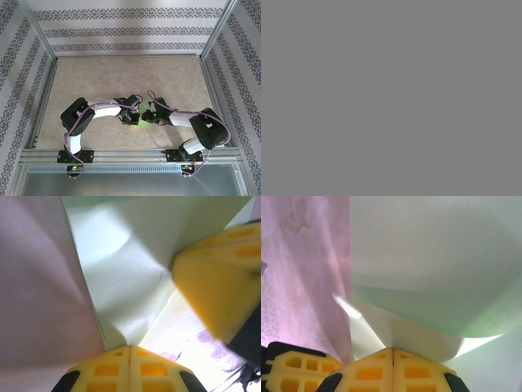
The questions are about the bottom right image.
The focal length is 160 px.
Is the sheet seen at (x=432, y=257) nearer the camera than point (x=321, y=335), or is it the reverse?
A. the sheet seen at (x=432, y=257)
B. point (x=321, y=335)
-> A.
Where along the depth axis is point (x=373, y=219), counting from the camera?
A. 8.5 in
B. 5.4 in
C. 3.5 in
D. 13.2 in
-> C.
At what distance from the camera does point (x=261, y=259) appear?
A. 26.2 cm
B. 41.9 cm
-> A.
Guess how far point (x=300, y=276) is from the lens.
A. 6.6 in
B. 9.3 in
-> A.
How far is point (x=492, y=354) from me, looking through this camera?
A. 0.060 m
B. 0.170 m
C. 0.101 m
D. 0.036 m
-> A.
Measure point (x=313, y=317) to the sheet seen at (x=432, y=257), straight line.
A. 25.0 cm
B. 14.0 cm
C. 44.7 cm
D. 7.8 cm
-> B.
